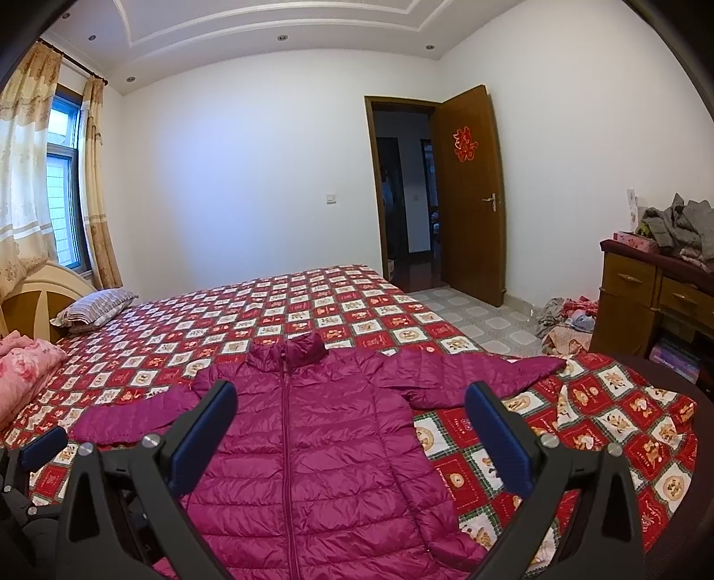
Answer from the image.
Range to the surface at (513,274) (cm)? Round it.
213 cm

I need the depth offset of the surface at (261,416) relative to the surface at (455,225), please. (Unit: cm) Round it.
-220 cm

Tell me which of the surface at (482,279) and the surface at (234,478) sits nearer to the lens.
the surface at (234,478)

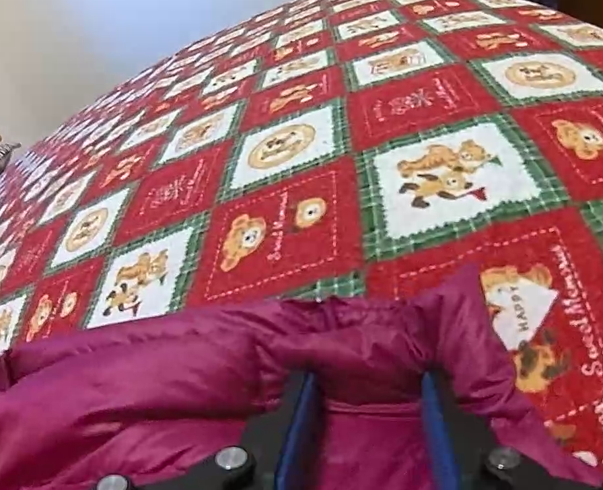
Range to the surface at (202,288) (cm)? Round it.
21 cm

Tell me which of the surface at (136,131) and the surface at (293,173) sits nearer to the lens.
the surface at (293,173)

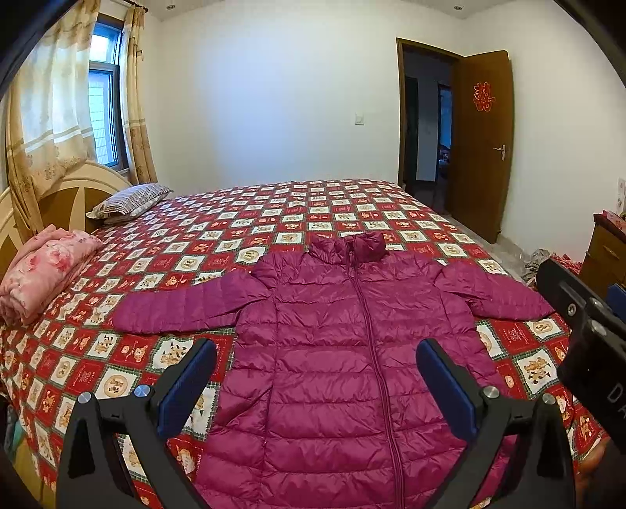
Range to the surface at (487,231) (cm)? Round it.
207 cm

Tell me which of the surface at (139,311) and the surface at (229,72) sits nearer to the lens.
the surface at (139,311)

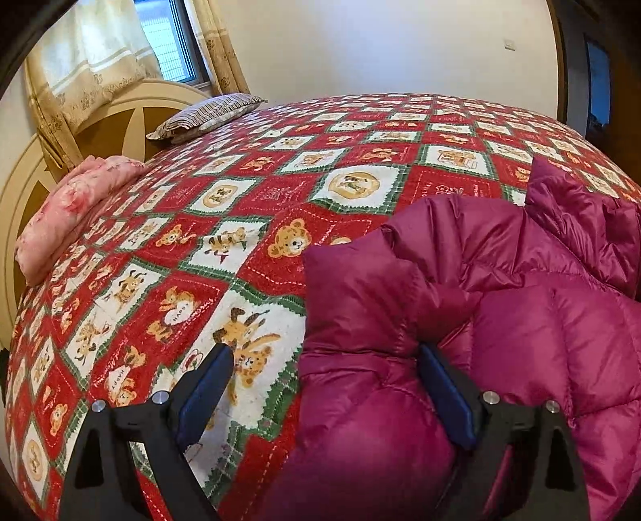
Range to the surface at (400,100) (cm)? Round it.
70 cm

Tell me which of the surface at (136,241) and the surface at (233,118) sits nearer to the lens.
the surface at (136,241)

